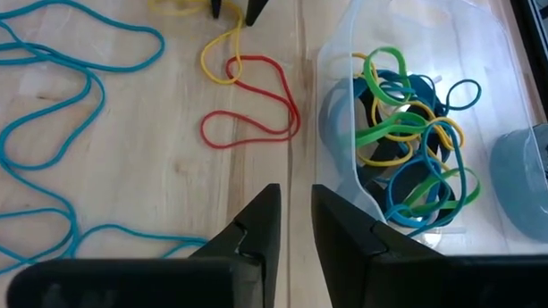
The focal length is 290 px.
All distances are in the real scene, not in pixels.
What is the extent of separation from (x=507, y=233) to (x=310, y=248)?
0.712 feet

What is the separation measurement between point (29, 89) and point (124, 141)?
62mm

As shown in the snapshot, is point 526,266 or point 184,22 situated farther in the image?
point 184,22

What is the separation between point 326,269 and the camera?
0.090m

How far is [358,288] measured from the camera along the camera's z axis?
0.224 ft

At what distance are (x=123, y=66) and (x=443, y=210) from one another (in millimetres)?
264

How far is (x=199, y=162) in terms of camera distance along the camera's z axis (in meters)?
0.197

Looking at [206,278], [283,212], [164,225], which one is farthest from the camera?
[283,212]

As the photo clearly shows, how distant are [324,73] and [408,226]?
14.1 centimetres

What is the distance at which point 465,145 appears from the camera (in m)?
0.299

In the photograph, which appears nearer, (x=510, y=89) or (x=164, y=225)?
(x=164, y=225)

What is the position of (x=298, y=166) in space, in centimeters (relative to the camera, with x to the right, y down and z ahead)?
(1.8, 0.9, 22.3)

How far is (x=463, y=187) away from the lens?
22.8 centimetres

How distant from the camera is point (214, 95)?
0.215m

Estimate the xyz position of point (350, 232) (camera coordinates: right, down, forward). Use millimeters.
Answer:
(19, 19, 72)

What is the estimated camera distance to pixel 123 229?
0.170m

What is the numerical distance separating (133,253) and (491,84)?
16.28 inches

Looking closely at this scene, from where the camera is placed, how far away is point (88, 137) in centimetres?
17.7

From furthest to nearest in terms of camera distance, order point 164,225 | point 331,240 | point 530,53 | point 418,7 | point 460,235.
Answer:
1. point 530,53
2. point 418,7
3. point 460,235
4. point 164,225
5. point 331,240

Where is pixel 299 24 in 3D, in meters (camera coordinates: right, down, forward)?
(0.024, -0.119, 0.266)

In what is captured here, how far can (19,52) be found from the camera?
17.6cm

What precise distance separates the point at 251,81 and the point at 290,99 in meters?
0.034

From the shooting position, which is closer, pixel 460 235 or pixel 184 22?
pixel 184 22
